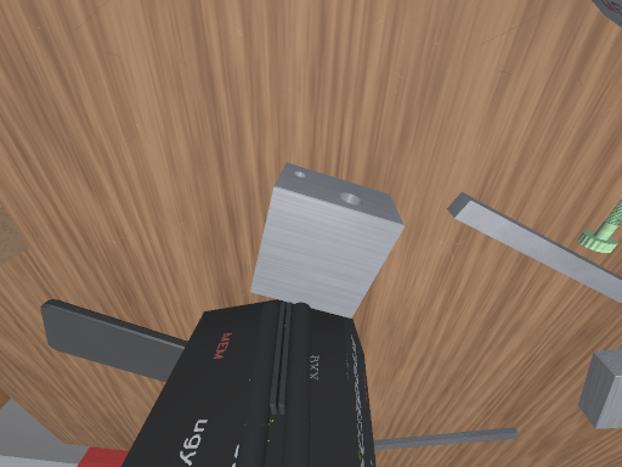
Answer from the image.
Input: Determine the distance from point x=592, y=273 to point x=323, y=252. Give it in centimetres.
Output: approximately 16.0 centimetres
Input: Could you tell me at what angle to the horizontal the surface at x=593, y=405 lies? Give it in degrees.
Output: approximately 90°
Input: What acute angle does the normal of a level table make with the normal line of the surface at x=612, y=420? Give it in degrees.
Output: approximately 0°
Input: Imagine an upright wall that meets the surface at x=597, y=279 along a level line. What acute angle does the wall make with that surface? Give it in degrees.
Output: approximately 90°
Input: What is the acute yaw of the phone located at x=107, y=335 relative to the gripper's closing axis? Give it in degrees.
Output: approximately 23°
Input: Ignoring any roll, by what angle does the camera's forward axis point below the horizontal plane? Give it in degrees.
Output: approximately 57°
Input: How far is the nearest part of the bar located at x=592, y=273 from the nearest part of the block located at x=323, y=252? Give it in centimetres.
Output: approximately 3.4 centimetres
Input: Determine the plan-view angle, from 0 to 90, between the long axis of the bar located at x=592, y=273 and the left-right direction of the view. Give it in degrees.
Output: approximately 25°
